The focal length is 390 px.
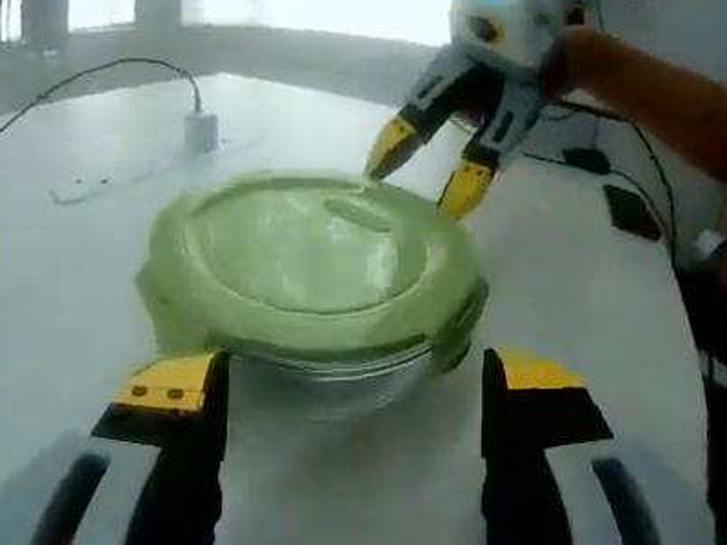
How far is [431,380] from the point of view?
219 millimetres

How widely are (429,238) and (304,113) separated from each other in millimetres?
629

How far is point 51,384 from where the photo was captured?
157 mm

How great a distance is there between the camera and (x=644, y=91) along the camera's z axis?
250 millimetres

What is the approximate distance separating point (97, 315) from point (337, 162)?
0.373 metres

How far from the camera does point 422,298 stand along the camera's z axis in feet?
0.534

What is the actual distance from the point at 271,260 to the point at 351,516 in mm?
133

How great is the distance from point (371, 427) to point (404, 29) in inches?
51.91

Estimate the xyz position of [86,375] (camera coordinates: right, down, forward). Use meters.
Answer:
(-0.154, 0.067, 0.172)

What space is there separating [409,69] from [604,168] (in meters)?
0.825

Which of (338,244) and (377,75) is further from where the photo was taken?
(377,75)

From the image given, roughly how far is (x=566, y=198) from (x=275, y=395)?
49.3 centimetres

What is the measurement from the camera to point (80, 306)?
0.211m

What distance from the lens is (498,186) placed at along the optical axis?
1.667 feet

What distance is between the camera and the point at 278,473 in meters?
0.158

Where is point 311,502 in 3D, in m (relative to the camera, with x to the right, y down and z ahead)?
(-0.021, 0.104, 0.149)

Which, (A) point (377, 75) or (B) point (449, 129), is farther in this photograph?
(A) point (377, 75)

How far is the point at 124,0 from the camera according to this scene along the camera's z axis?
1.564m

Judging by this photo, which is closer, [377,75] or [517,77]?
[517,77]

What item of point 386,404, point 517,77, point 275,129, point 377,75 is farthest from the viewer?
point 377,75

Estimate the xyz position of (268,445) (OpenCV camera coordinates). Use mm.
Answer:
(-44, 86, 169)

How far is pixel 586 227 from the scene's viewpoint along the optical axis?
0.425 meters

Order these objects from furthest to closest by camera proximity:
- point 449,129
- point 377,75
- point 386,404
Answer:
1. point 377,75
2. point 449,129
3. point 386,404
